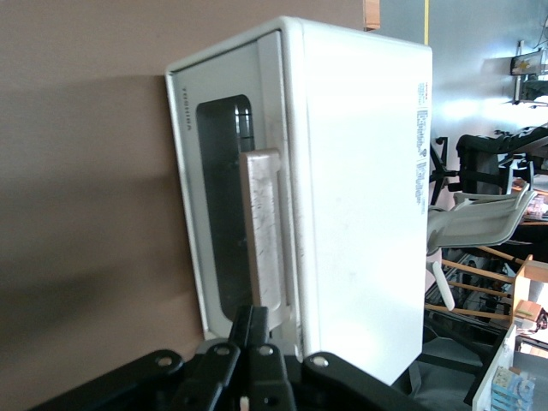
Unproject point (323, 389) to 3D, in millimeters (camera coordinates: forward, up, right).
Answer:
(95, -53, 13)

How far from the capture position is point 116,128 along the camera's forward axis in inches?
13.08

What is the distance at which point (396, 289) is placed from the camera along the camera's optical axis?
0.332 m

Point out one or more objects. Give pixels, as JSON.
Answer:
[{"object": "oven door", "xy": [226, 206]}]

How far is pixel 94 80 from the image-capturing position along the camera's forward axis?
0.314 metres

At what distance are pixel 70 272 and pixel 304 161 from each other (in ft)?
0.856

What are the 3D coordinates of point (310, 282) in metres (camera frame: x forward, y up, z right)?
(0.241, -0.056, 0.024)

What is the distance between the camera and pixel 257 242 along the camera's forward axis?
22.7cm

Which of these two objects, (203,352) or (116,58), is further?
(116,58)

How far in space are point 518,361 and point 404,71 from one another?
247.3cm

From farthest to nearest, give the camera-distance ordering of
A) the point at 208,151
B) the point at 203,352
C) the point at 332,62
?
the point at 208,151 > the point at 332,62 > the point at 203,352

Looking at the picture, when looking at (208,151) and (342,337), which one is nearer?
(342,337)

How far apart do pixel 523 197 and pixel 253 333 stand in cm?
139.7

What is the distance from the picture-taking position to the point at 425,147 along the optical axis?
334 mm

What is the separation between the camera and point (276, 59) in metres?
0.208

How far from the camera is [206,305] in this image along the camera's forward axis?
15.34 inches

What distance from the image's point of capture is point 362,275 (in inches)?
11.21

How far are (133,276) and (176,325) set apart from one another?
9.1 centimetres
